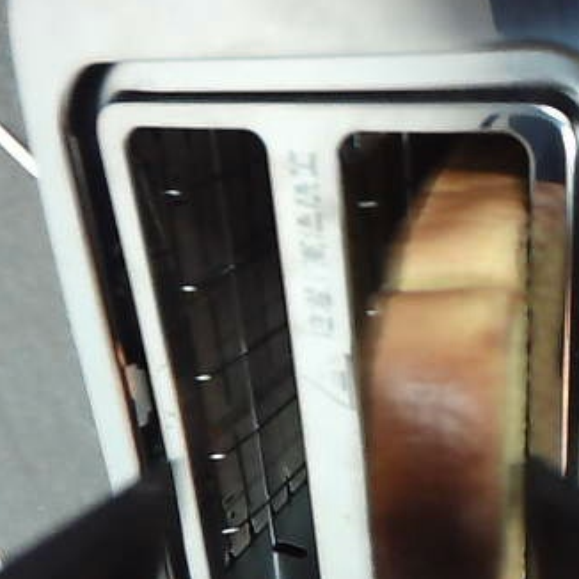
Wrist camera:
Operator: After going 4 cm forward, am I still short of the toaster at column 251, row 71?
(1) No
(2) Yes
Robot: (2)
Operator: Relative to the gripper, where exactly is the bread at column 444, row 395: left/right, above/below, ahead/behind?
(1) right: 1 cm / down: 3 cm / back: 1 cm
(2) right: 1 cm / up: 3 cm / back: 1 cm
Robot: (2)
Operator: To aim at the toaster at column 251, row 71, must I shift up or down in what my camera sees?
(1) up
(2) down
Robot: (1)
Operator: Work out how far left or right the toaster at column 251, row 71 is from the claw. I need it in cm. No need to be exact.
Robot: Left: 2 cm.
